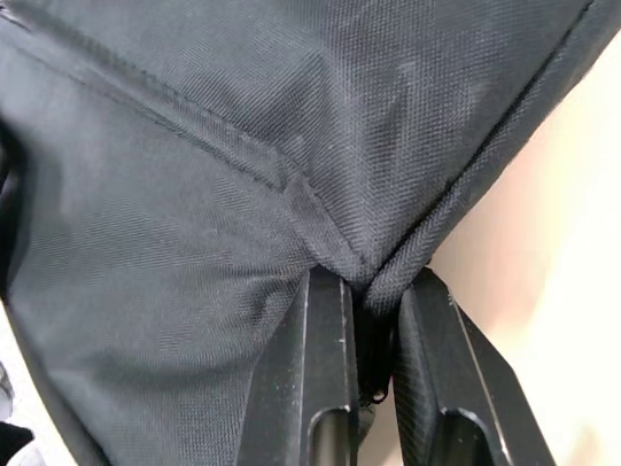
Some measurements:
Prompt: How far is the spot at pixel (138, 419) from me, looking through this camera (mm)? A rough figure will do. Answer in JSON.
Response: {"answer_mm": 117}

Prompt: How far is the spot at pixel (224, 459) from me, looking through this camera (mm)? A rough figure will do. Answer in JSON.
Response: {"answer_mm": 94}

Prompt: How far is the spot at pixel (238, 246) from me, looking through this camera (mm)? A rough figure will do. Answer in JSON.
Response: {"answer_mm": 110}

Prompt: How far is the spot at pixel (121, 102) from me, looking through this camera (mm)? A rough figure will do. Answer in JSON.
Response: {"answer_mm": 147}

Prompt: How far is the spot at pixel (39, 268) from me, looking through this camera (mm)? A rough figure will do. Answer in JSON.
Response: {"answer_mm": 177}

Prompt: How far is the spot at pixel (596, 443) from me, looking through this camera (mm)? A rough figure will do. Answer in JSON.
Response: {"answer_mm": 110}

